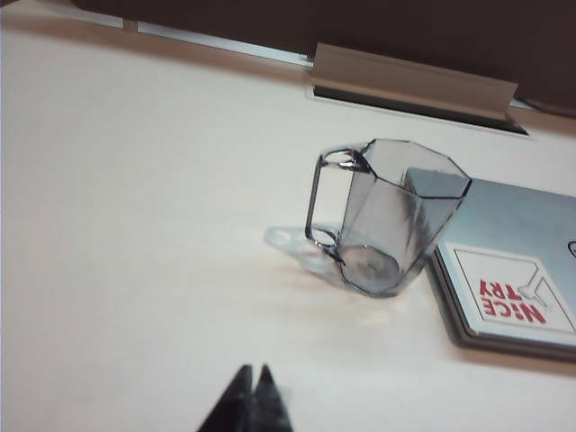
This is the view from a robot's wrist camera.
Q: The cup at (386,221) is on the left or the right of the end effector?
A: My answer: right.
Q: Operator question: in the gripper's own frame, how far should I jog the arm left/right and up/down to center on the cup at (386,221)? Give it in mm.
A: You'd move 70mm to the right and 59mm down.
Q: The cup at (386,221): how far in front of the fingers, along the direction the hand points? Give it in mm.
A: It's 178mm.
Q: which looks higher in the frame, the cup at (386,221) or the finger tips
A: In the frame, the cup at (386,221) appears higher than the finger tips.
